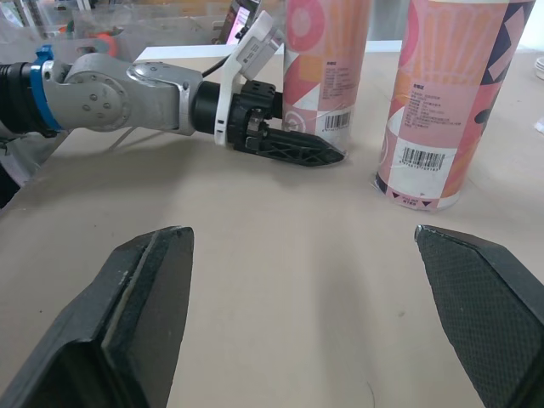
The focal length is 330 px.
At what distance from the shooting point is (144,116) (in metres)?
0.29

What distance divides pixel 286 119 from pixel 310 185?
6.8 centimetres

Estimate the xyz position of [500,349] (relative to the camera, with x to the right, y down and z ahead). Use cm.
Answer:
(4.6, 2.9, 6.6)

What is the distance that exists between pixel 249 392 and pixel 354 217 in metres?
0.14

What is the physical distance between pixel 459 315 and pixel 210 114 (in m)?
0.26

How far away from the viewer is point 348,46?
248mm

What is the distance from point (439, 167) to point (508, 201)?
0.256 ft

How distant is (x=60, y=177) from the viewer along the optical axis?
0.28 meters

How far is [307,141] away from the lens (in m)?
0.28

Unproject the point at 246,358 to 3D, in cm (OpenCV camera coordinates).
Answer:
(-1.3, 7.3, 15.8)

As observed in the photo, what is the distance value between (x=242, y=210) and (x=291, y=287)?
0.08 meters

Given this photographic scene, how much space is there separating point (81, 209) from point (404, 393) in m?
0.24

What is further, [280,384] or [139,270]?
[280,384]

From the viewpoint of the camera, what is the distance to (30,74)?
26.8 cm

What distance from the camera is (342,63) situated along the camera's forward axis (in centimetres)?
25.5

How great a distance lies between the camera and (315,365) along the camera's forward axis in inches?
6.14

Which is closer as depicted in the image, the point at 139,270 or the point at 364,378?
the point at 139,270

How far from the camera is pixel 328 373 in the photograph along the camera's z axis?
6.01 inches

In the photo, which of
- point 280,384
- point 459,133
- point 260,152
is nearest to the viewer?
point 280,384

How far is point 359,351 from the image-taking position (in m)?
0.16

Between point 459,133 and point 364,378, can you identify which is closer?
point 364,378

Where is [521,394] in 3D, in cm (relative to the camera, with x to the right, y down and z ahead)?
(4.6, 3.5, 6.1)

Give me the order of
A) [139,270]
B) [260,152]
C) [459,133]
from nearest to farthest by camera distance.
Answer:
[139,270] → [459,133] → [260,152]
